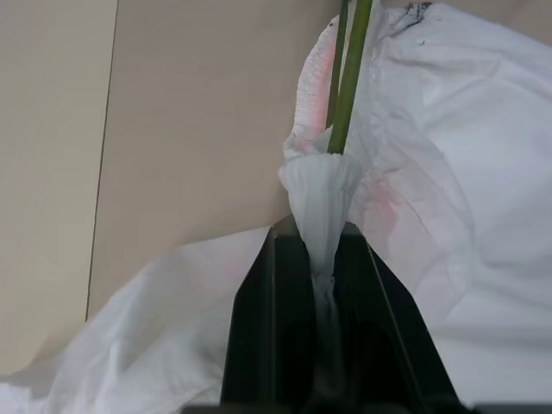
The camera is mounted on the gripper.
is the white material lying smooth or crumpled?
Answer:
Crumpled, with lots of folds.
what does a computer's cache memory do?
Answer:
It keeps frequently used data close to the processor so it can be accessed faster.
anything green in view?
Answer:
Yes, there is.
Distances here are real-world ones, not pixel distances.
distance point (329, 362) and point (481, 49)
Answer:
22.4cm
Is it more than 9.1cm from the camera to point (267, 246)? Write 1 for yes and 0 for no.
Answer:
0
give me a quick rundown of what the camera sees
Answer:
A dark gripper points up from the bottom of the frame with white, thin material bunched between its jaws. More of the white material spreads to both sides, with some pinkish patches near the middle, and green stem-like pieces extend up to the top edge. The background is plain beige with a thin dark line running down the left side.
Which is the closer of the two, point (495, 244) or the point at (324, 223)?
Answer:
the point at (324, 223)
